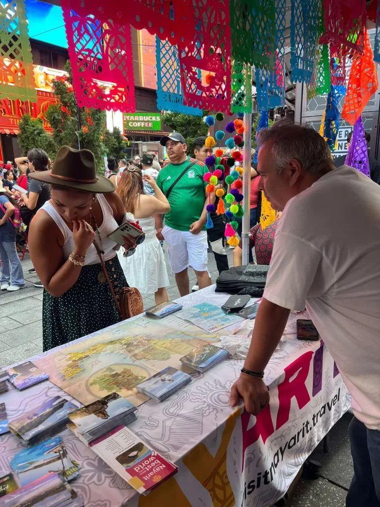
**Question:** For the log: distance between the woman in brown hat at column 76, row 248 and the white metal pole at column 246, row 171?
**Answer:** 1.48 metres.

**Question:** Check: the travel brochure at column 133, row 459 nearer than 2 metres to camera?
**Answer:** Yes.

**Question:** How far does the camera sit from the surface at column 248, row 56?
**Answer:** 1.79 metres.

